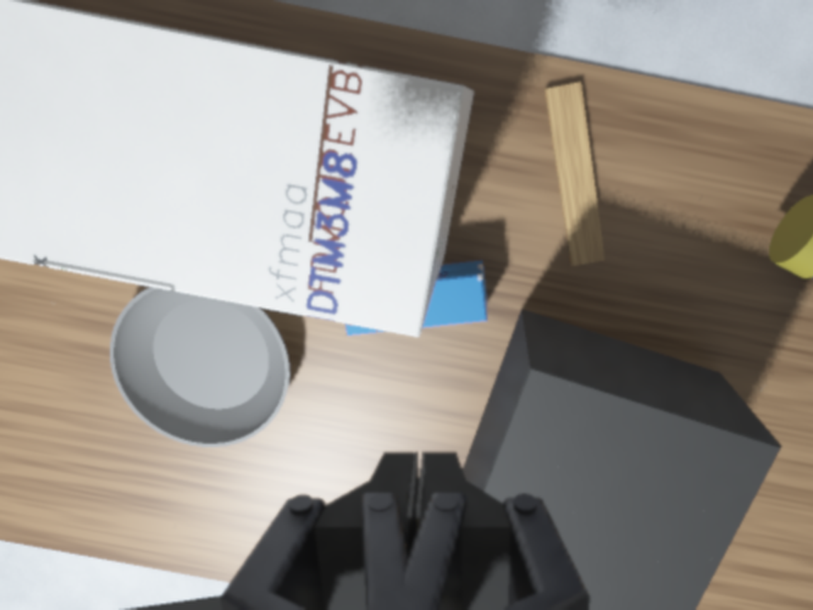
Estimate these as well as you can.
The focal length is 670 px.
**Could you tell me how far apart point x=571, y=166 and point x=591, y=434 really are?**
11.2cm

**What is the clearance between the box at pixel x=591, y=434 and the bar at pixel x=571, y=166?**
2.7cm

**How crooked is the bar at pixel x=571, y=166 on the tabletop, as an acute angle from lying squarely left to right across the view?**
78°

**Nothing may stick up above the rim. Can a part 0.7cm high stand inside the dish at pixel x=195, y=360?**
yes

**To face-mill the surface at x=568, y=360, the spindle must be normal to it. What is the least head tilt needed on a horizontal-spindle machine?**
0°

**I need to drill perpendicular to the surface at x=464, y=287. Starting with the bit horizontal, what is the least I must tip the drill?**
89°

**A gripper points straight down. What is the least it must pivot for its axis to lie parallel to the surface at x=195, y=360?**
90°

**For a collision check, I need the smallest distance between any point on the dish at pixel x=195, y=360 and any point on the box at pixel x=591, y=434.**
9.0cm

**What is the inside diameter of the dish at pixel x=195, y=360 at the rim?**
7.8cm

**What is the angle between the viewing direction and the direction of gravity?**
18°

